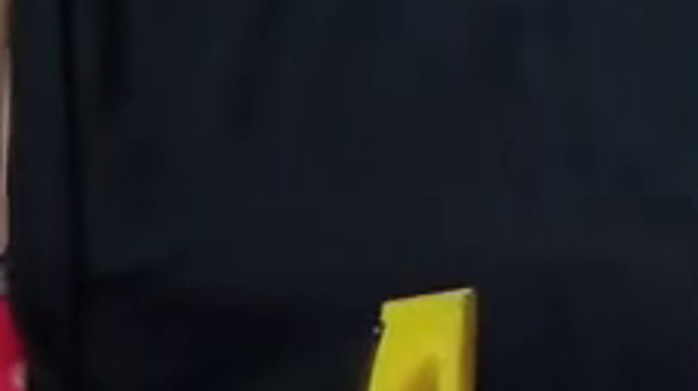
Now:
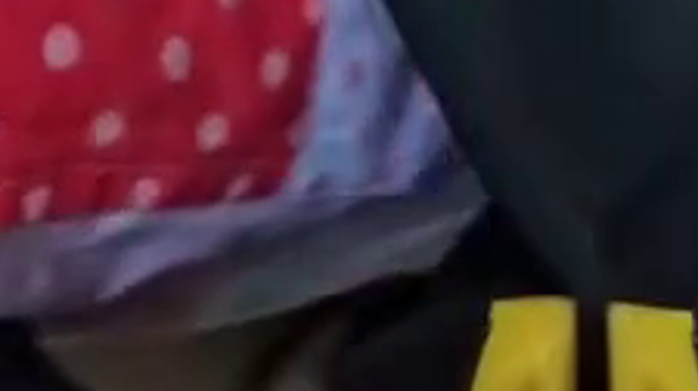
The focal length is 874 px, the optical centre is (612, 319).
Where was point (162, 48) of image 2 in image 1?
out of view
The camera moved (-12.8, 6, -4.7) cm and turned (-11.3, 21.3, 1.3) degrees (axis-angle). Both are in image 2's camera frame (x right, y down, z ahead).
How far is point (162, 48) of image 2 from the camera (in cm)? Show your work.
Same point in image 1: out of view, so can't triangulate
Estimated depth ≈ 16.3 cm
